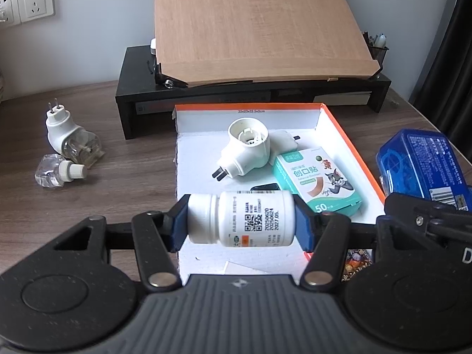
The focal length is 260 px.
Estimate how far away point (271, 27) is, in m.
0.412
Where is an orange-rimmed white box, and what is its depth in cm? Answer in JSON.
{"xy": [202, 125], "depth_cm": 39.0}
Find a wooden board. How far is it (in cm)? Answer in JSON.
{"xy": [228, 21], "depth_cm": 39.5}
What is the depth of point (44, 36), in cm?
40.8
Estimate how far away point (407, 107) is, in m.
0.543
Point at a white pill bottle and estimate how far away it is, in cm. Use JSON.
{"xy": [237, 219], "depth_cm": 12.3}
